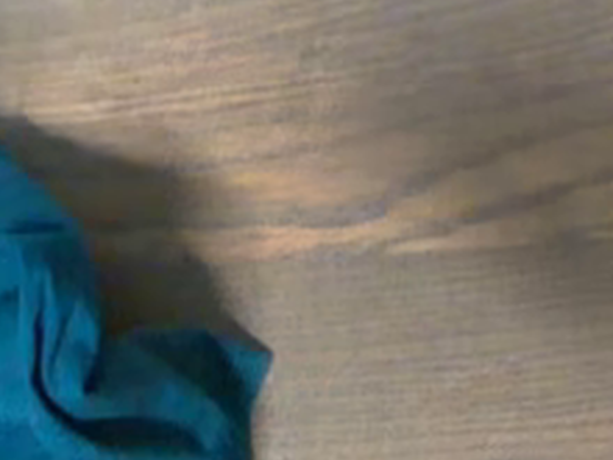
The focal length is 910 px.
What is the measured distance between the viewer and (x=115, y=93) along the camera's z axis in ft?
1.403

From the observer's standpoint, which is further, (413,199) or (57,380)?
(413,199)

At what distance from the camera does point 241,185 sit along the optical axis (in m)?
0.403

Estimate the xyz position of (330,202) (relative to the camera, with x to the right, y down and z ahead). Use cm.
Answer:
(0.9, -1.2, 39.6)

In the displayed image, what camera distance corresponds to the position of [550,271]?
1.235ft

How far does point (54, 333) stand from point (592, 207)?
0.223 m

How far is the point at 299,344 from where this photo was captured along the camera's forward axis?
0.375m

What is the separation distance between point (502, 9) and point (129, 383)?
24.1 centimetres

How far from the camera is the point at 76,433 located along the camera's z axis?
27.9cm

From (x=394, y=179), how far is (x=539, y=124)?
2.51 inches

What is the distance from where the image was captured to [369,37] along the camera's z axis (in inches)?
16.66

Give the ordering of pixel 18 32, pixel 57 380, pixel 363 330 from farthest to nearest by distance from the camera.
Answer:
pixel 18 32, pixel 363 330, pixel 57 380

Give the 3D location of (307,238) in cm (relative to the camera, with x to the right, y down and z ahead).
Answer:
(-0.1, 0.4, 39.1)

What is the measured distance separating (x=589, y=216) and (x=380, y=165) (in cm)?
8.5

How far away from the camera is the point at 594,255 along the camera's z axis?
377 millimetres

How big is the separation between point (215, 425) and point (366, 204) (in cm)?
12.2

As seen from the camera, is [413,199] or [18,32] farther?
[18,32]

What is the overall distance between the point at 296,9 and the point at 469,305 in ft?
0.530

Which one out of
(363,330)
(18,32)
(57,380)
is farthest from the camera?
(18,32)

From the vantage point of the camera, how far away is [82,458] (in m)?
0.280

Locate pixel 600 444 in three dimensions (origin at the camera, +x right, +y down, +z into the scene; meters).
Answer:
(0.105, 0.078, 0.352)

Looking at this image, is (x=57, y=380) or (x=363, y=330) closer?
(x=57, y=380)

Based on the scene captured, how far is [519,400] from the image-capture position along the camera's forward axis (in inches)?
14.16
